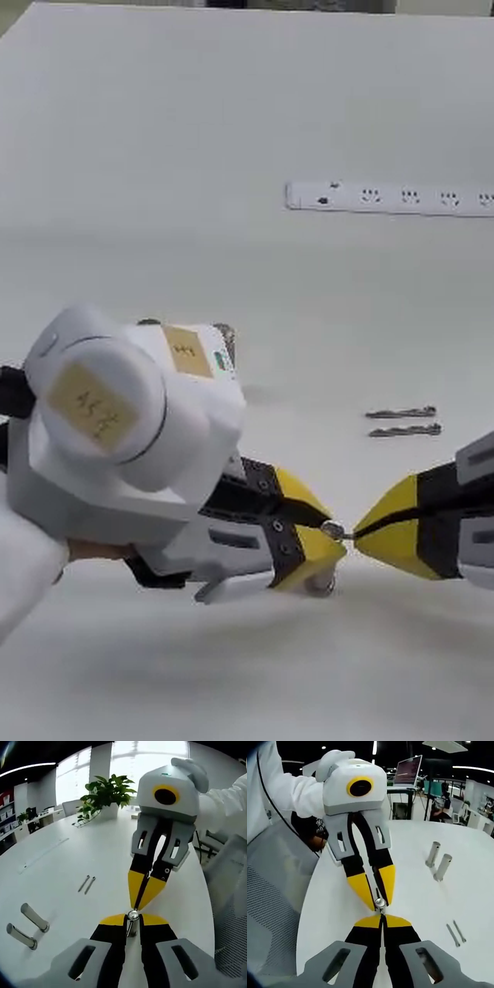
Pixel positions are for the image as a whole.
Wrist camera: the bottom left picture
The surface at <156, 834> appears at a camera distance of 5.4 inches.
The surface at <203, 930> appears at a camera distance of 5.2 inches.
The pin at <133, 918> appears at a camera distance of 4.4 inches.
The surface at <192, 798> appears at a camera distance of 3.1 inches.
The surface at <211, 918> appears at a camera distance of 5.8 inches.
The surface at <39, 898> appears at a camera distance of 7.7 inches.
